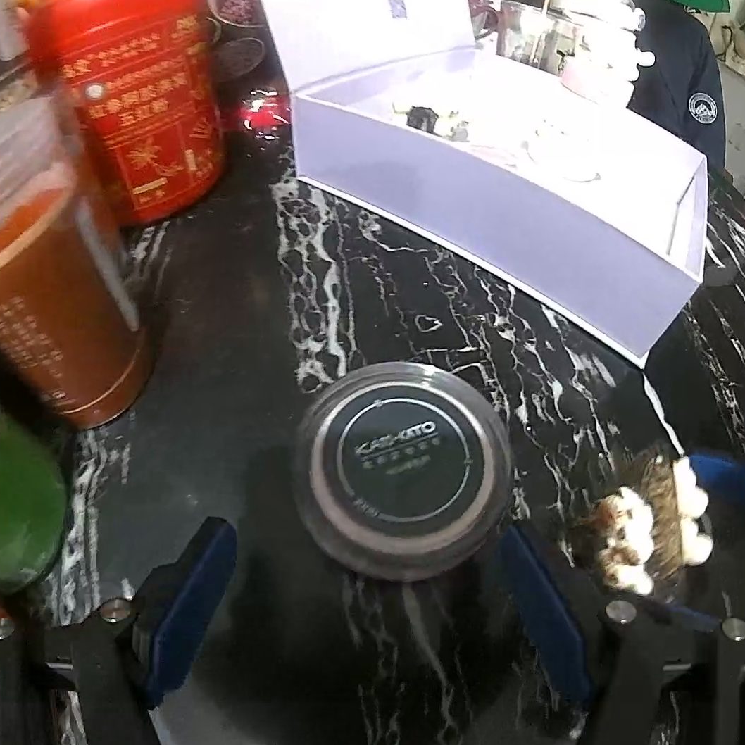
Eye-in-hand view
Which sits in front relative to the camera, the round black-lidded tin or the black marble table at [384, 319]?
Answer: the round black-lidded tin
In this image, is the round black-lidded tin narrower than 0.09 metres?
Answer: yes
